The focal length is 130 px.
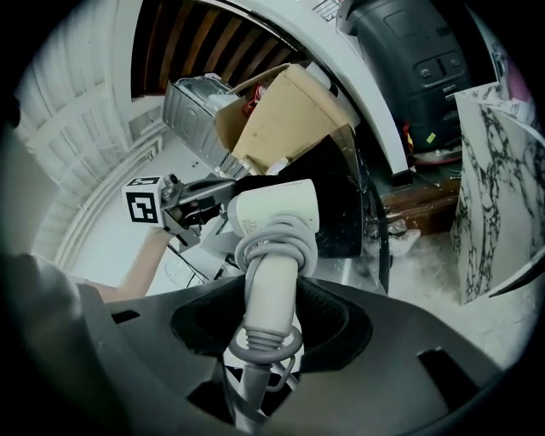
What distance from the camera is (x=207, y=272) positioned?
7.093 feet

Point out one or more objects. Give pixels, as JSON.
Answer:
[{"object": "grey cord", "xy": [274, 243]}]

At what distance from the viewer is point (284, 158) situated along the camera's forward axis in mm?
594

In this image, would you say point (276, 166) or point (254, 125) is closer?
point (254, 125)

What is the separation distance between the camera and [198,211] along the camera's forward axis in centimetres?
20.8

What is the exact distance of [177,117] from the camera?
0.842 meters

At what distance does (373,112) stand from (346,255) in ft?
2.387

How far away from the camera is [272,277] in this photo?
0.087 m

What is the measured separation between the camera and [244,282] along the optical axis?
91mm

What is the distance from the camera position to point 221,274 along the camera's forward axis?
7.474 feet

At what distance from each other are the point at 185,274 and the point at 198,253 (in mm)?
454

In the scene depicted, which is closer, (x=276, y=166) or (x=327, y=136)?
(x=327, y=136)

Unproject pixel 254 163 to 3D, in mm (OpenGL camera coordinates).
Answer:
(-102, 286, -685)

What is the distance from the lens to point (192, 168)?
230.4 cm

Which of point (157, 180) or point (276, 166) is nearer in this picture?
point (157, 180)

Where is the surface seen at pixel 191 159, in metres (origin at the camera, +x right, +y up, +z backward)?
(-1.703, 1.146, -2.316)

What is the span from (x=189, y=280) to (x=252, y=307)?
99.09 inches

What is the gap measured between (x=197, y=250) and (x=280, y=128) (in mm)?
2419
